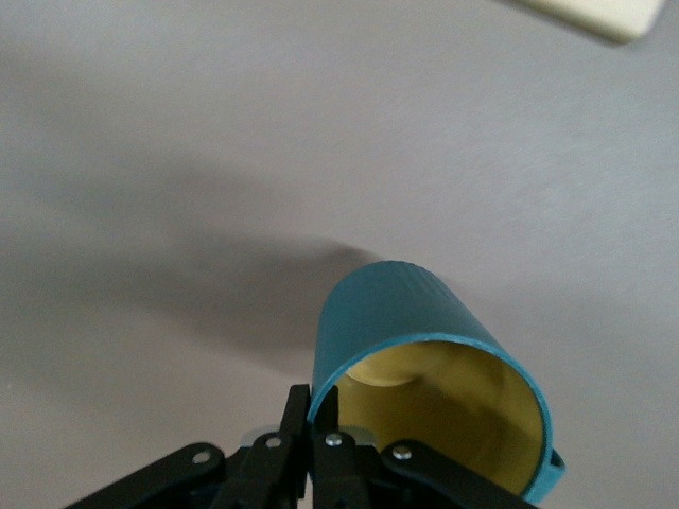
(1) Camera-to-spot at (562,106) range? I need it in centimetres.
Solution: 24.9 centimeters
(2) Determine whether the teal cup seen at (424,361) or the spot at (21,302) is closer to the camera.
Solution: the teal cup seen at (424,361)
(3) Depth comparison between the spot at (214,47) and the spot at (622,321): which is farther?
Solution: the spot at (622,321)
(4) Estimate depth: the spot at (415,202). I need it in centimetres.
Solution: 26.4 centimeters
(5) The spot at (74,273) — depth? I need it in centimetres.
Solution: 27.6 centimeters
(6) Report the depth value at the spot at (189,66). I need it in centimetres.
Solution: 24.4 centimeters
(7) How long would a straight line from the spot at (189,66) to the teal cup seen at (424,361) be? I need it in centimetres.
Solution: 22.0 centimeters
